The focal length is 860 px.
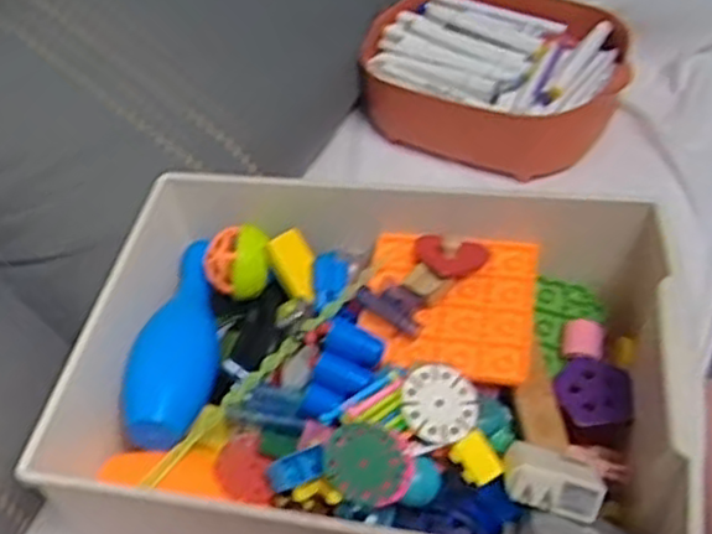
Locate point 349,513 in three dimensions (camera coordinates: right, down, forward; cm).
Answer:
(-0.5, 16.1, 56.9)

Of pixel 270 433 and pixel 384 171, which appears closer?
pixel 270 433

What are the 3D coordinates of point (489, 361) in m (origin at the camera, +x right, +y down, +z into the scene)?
(0.095, 0.067, 0.629)

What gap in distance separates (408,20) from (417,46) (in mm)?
51

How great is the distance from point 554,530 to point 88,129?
52.3cm

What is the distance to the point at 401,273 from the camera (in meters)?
0.68

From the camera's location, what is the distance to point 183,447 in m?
0.61

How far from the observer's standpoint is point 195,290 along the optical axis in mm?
729

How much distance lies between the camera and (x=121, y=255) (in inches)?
26.44

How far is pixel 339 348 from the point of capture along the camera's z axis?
1.973ft

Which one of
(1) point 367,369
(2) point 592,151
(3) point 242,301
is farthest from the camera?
(2) point 592,151

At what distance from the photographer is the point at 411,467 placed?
566 mm

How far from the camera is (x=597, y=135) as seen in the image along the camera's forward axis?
2.874 ft

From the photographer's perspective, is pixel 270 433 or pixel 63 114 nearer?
pixel 270 433

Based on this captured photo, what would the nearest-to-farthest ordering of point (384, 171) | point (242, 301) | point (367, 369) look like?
1. point (367, 369)
2. point (242, 301)
3. point (384, 171)

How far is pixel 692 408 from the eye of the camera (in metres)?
0.52

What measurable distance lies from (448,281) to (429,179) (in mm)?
342

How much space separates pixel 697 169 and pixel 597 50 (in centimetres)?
16.5

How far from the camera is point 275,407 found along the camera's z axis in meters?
0.61

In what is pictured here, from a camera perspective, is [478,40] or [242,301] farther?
[478,40]

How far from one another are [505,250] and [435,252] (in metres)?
0.06

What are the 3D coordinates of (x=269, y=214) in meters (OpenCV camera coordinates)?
(-0.073, -0.044, 0.722)

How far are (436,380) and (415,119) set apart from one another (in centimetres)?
41.2
